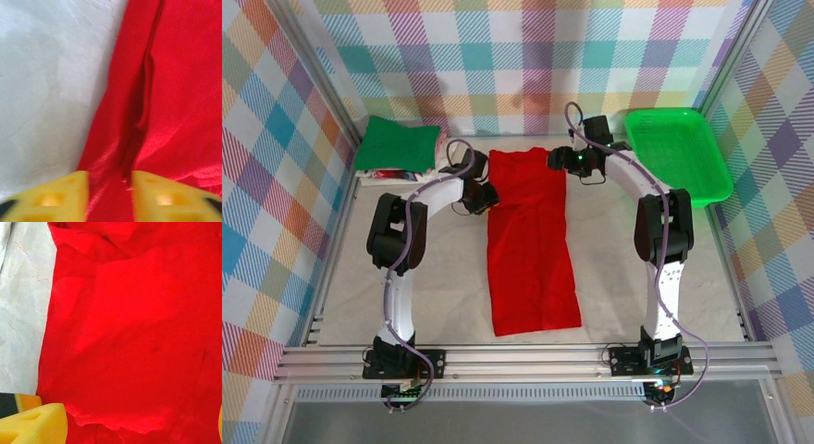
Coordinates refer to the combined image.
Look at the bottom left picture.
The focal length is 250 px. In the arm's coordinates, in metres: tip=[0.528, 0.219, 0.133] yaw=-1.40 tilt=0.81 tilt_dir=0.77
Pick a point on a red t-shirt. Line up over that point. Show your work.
Red t-shirt: pixel (172, 309)
Going straight down, the gripper lands at: (216, 391)
Offset right in the image ≈ -0.031 m
Offset up in the image ≈ 0.066 m
Image right, in the arm's axes = (cos(yaw), sin(yaw)) = (cos(-1.40), sin(-1.40)) = (0.170, -0.985)
Image up, in the arm's axes = (-sin(yaw), cos(yaw)) = (0.985, 0.170)
Move = offset right · image right + offset up · image up = -0.031 · (0.170, -0.985) + 0.066 · (0.985, 0.170) = (0.060, 0.042) m
New position = tip + move = (0.528, 0.219) + (0.060, 0.042) = (0.588, 0.261) m
Distance to move = √(0.060² + 0.042²) = 0.073 m
Lined up before moving (within 0.02 m)? 0.073 ≥ 0.02, so no
